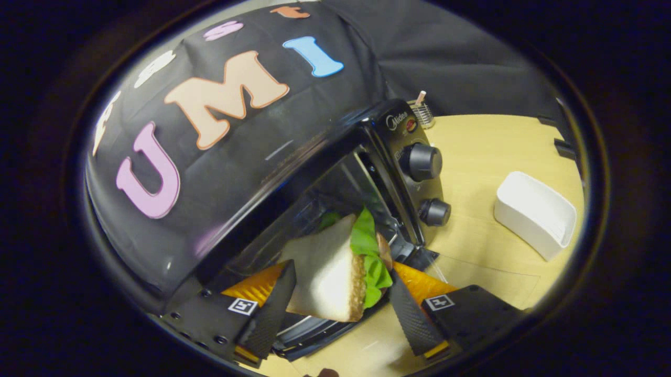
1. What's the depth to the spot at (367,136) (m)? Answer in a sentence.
The range from the camera to the spot at (367,136) is 0.100 metres.
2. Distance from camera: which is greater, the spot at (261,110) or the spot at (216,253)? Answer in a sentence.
Seen from the camera, of the spot at (261,110) and the spot at (216,253) the further one is the spot at (261,110).
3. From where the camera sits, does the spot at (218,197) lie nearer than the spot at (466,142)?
No
